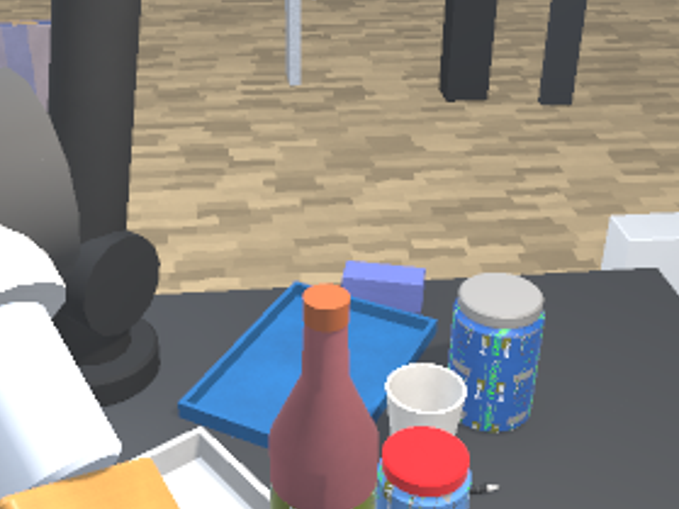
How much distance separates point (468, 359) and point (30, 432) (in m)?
0.597

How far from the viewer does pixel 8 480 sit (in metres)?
0.396

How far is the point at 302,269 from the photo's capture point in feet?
8.813

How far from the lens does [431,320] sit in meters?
1.110

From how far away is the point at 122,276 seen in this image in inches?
37.46

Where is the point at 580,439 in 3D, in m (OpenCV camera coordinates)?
(0.232, 0.178, 0.975)

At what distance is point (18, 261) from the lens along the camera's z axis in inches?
16.50

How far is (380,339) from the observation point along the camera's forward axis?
3.618 feet

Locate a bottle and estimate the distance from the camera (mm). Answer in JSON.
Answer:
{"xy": [327, 451], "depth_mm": 656}

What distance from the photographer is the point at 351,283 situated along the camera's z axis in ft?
3.761

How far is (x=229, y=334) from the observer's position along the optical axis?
1109 mm

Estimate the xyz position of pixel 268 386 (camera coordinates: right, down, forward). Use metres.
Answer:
(-0.073, 0.136, 1.028)
